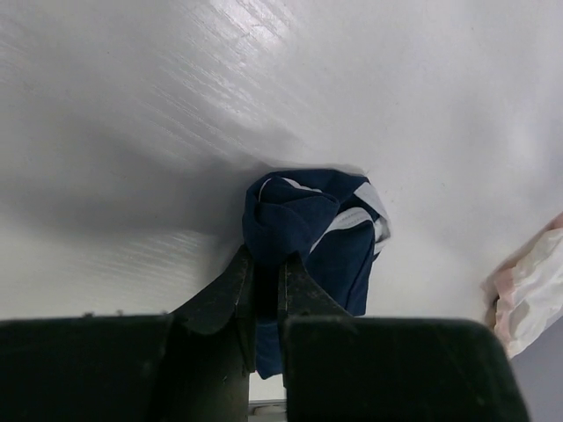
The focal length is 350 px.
The gap from the gripper tips to the cloth @ (325, 215) is around 1.2 inches.
